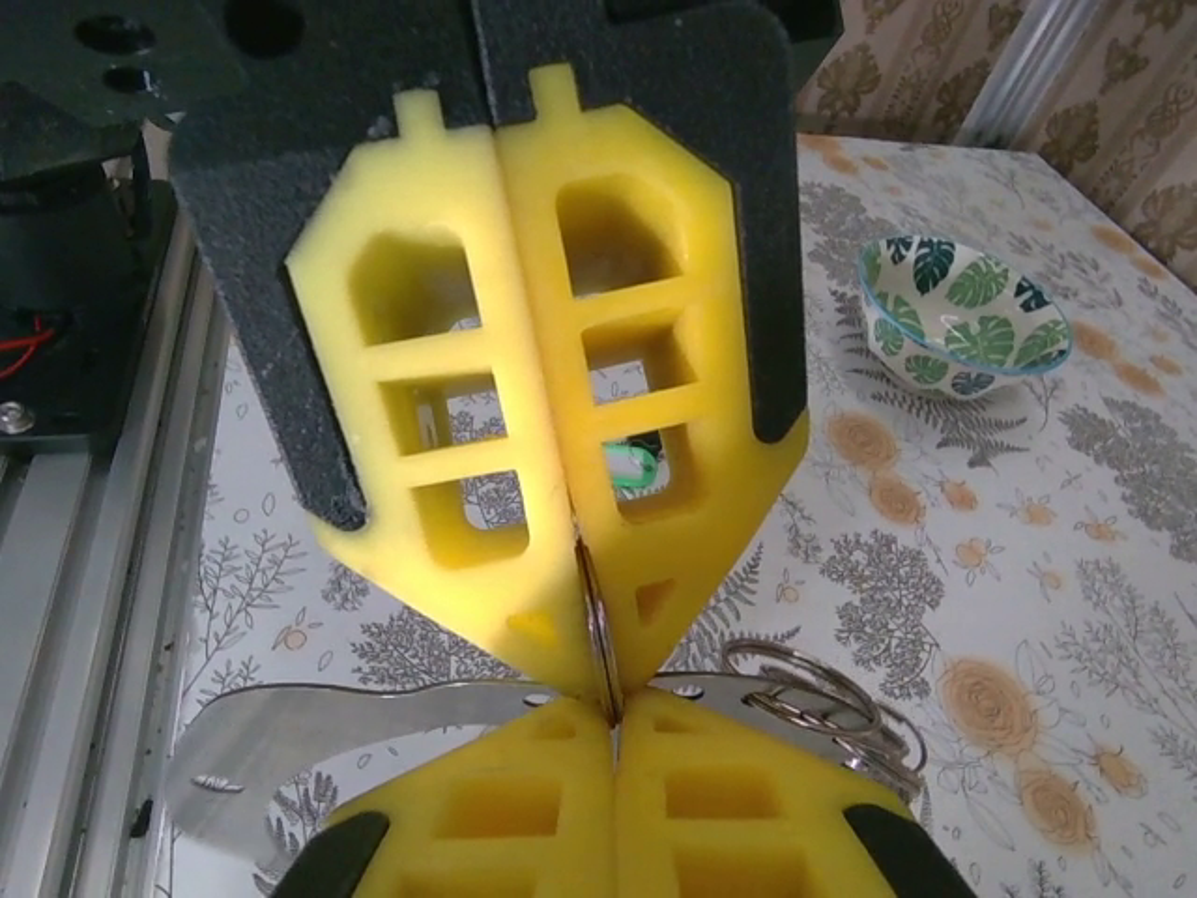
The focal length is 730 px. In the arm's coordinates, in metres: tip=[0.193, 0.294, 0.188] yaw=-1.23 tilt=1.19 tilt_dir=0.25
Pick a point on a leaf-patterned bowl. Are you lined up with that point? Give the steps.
Leaf-patterned bowl: pixel (962, 326)
Spot straight below the gripper: (613, 726)
Error right in the image ≈ 0.260 m
Error up in the image ≈ 0.324 m
Image right, in the arm's axes = (cos(yaw), sin(yaw)) = (cos(-1.23), sin(-1.23)) = (0.334, -0.942)
Image up, in the arm's axes = (-sin(yaw), cos(yaw)) = (0.942, 0.334)
Move = error right × image right + error up × image up = 0.260 × (0.334, -0.942) + 0.324 × (0.942, 0.334) = (0.392, -0.137) m
Target = tip + move = (0.193, 0.294) + (0.392, -0.137) = (0.585, 0.157) m
Length of the move = √(0.392² + (-0.137)²) = 0.415 m
Lined up (within 0.02 m)? 0.415 ≥ 0.02, so no
